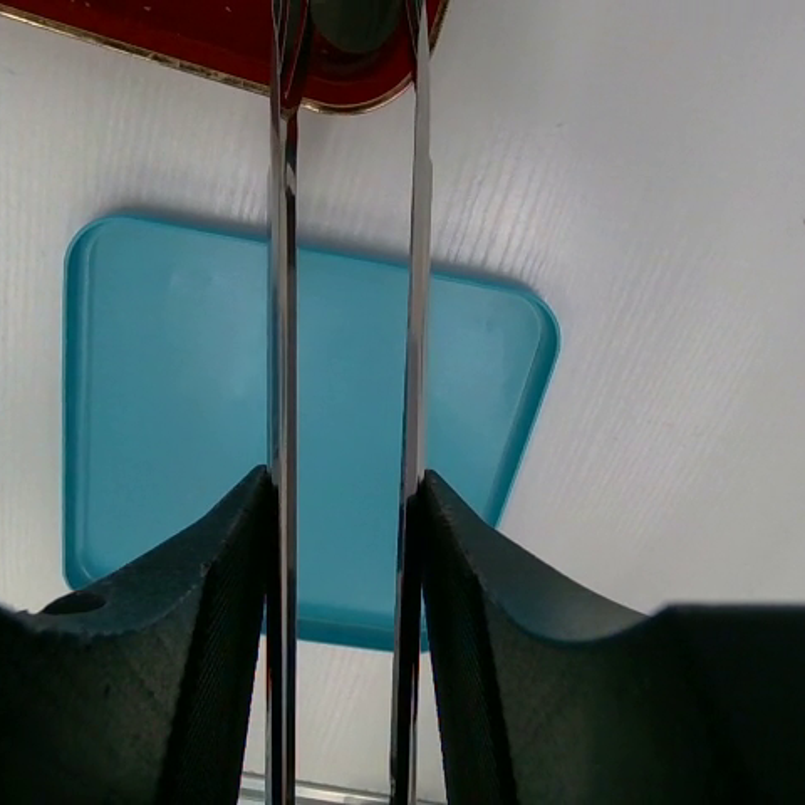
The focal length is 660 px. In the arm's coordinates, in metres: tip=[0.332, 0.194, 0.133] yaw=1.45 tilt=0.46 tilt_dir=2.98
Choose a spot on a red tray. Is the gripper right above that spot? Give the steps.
Red tray: pixel (217, 41)
Going straight down, the gripper lands at: (344, 327)
Offset right in the picture ≈ -0.040 m
Offset up in the picture ≈ 0.098 m
Picture right, in the arm's axes = (cos(yaw), sin(yaw)) = (cos(1.45), sin(1.45)) = (0.121, 0.993)
Picture up, in the arm's axes = (-sin(yaw), cos(yaw)) = (-0.993, 0.121)
Move = offset right × picture right + offset up × picture up = -0.040 × (0.121, 0.993) + 0.098 × (-0.993, 0.121) = (-0.102, -0.028) m
New position = tip + move = (0.332, 0.194) + (-0.102, -0.028) = (0.230, 0.166) m
Distance to move = √((-0.102)² + (-0.028)²) = 0.106 m
Lined up (within 0.02 m)? 0.106 ≥ 0.02, so no
